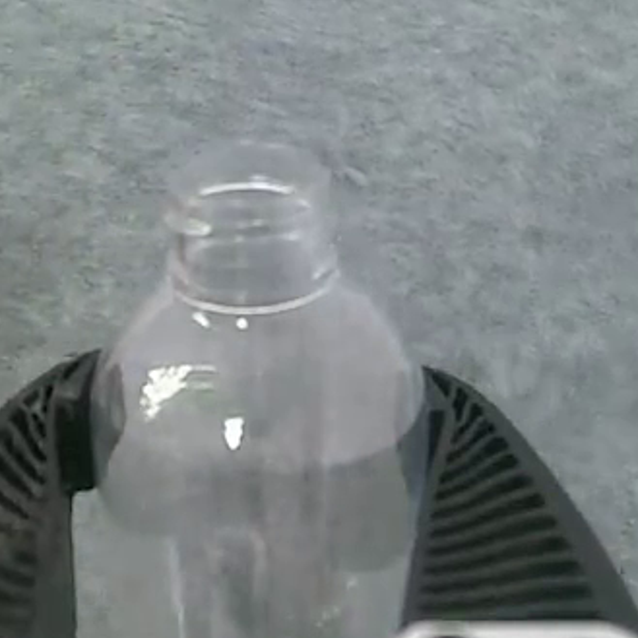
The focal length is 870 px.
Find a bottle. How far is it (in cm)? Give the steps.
Pixel: (284, 468)
Opposite edges: (92, 404), (421, 404)
Size in the image = 421 − 92 = 329 px
Real size ≈ 4.5 cm
Distance = focal length × real size ÷ size in the image = 870 × 4.5 ÷ 329 = 11.9 cm
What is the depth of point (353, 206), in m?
0.344
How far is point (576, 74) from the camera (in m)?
0.417
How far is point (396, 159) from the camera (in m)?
0.364
